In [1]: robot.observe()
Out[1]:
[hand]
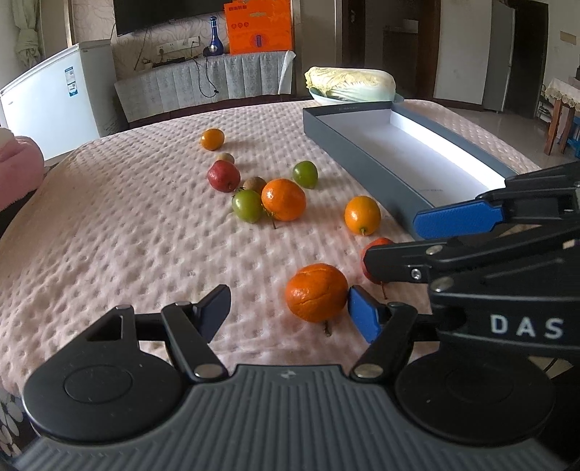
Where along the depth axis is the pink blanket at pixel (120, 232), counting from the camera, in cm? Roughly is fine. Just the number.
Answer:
24
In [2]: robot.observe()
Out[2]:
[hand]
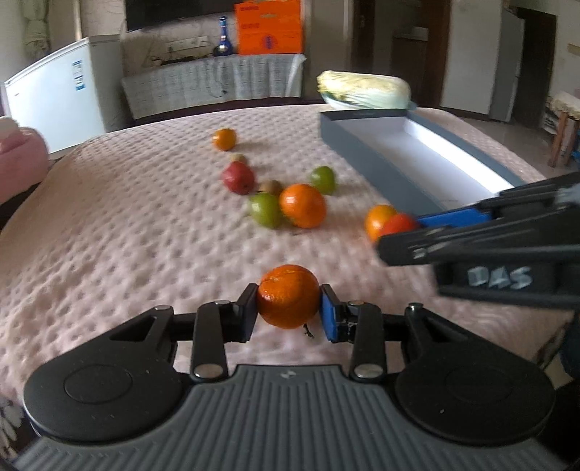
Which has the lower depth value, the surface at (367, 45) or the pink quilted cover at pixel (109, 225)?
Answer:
pink quilted cover at pixel (109, 225)
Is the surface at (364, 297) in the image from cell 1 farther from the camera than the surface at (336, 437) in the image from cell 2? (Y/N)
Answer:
Y
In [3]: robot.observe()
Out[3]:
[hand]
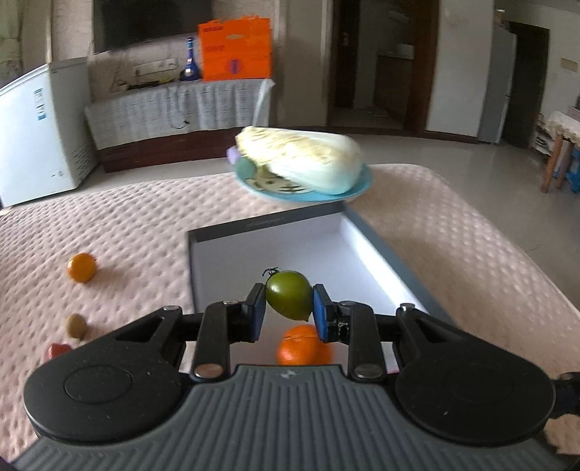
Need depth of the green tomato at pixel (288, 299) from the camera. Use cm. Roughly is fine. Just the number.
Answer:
14
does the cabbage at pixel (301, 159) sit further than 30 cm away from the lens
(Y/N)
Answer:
Y
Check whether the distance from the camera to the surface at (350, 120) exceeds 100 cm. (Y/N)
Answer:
Y
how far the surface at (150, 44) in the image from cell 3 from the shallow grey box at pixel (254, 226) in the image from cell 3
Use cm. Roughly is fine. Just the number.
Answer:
199
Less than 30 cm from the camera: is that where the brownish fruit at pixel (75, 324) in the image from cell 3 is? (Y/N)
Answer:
Y
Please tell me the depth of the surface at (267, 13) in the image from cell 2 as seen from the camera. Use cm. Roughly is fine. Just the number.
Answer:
127
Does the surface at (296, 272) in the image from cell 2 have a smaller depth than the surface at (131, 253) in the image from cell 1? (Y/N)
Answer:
Y
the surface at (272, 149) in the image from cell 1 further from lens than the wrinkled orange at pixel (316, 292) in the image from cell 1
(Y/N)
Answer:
Y
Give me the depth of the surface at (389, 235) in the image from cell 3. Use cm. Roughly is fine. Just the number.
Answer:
32
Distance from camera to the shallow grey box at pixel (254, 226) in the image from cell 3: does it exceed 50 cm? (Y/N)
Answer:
N
